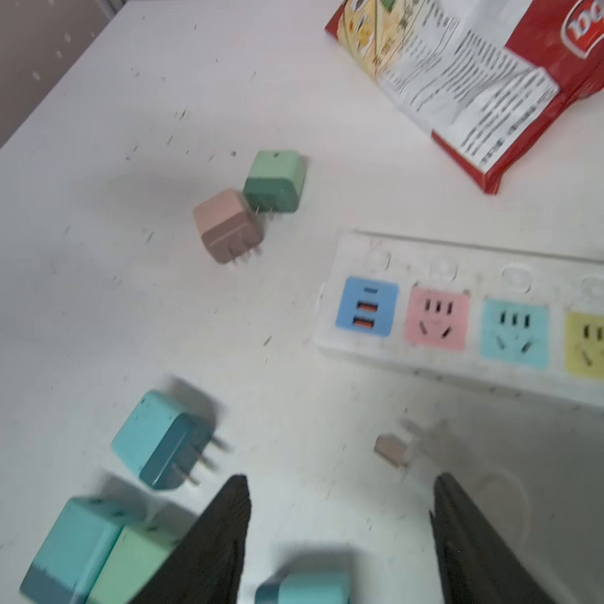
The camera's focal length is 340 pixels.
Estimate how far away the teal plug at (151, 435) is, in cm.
20.8
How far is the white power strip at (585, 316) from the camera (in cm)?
18.9
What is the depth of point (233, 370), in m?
0.242
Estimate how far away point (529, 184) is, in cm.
26.0
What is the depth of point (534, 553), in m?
0.171
